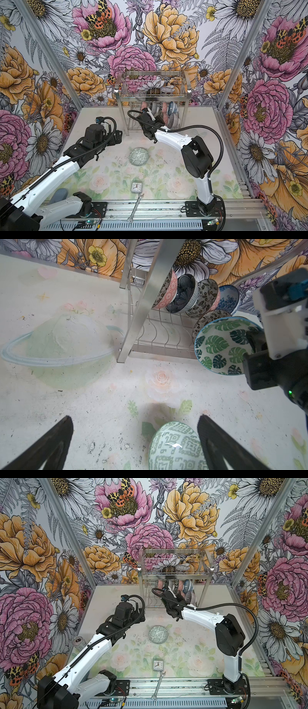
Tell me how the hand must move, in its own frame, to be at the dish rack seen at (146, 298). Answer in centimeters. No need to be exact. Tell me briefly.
You'd move 2 cm to the right, 7 cm up and 12 cm forward.
